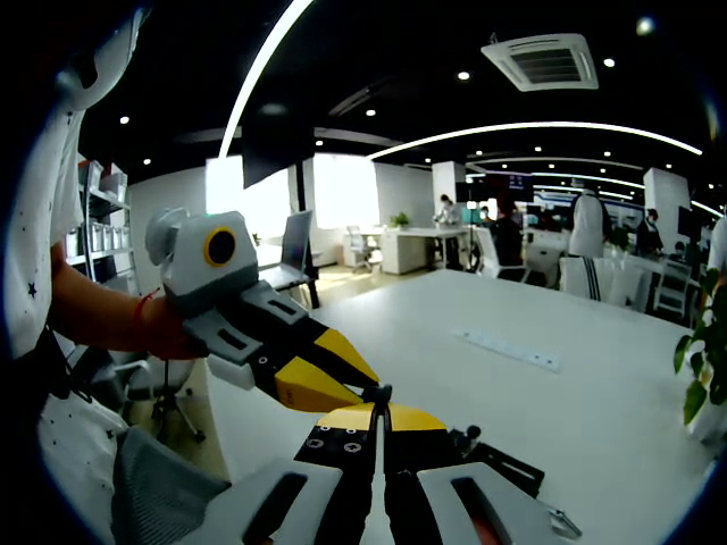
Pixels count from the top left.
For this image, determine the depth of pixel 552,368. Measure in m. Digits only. 0.40
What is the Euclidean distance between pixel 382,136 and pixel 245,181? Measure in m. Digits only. 3.98
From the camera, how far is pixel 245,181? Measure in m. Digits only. 0.97
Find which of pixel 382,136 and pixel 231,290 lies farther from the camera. pixel 382,136
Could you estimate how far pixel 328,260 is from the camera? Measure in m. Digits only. 5.08
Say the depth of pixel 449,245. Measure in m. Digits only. 4.25
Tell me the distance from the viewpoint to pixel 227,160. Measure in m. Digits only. 3.22
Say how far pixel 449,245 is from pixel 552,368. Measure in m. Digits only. 4.10
